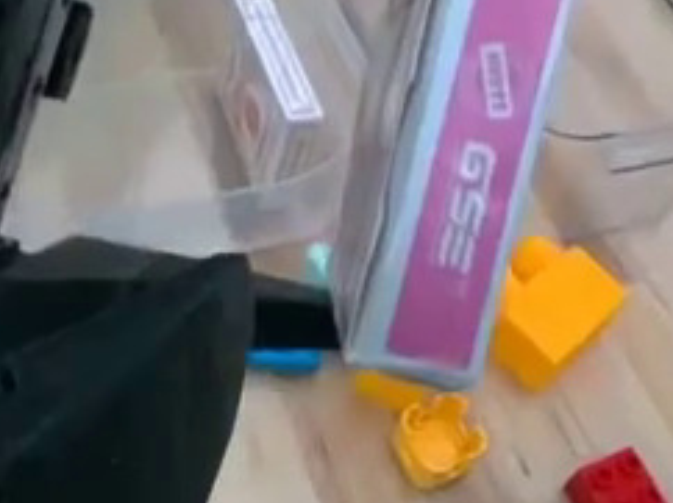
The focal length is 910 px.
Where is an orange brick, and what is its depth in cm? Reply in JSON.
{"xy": [563, 293], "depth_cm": 44.6}
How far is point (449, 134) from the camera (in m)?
0.131
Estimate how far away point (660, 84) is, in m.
0.639
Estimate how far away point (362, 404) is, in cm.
40.9
